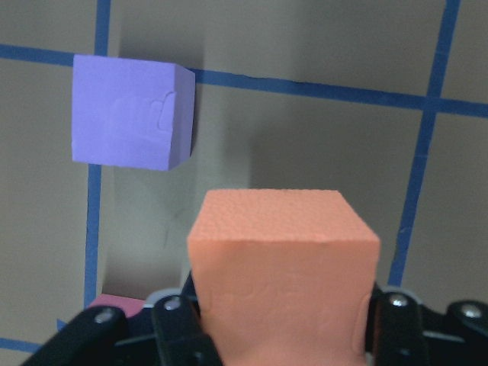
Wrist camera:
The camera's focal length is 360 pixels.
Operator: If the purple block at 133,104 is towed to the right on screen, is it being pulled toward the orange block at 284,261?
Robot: Yes.
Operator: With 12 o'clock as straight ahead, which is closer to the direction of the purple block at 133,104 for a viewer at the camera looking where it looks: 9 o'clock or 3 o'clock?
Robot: 9 o'clock.
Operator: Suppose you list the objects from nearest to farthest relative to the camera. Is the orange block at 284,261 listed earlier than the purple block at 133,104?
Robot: Yes.
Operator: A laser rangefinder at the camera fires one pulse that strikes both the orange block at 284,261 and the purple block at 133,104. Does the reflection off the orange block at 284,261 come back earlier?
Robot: Yes.
